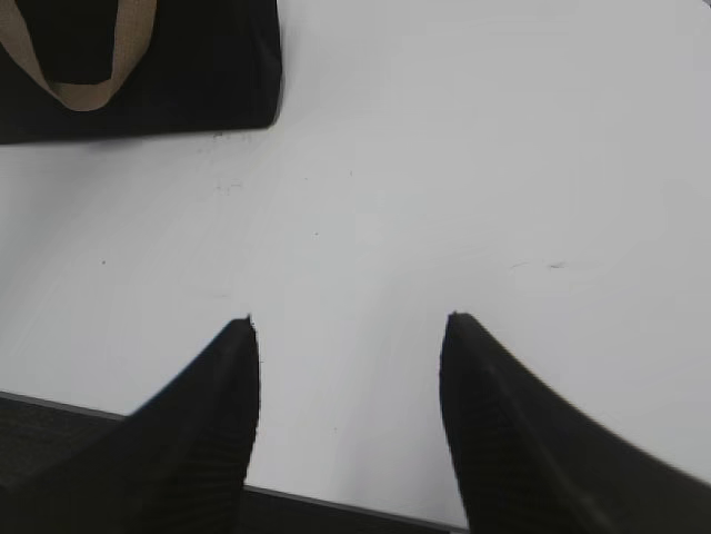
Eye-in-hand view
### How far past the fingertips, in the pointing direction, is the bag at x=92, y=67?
The bag at x=92, y=67 is 324 millimetres ahead.

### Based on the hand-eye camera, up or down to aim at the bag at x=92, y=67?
Direction: up.

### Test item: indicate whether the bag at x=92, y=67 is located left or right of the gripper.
Confirmed: left.

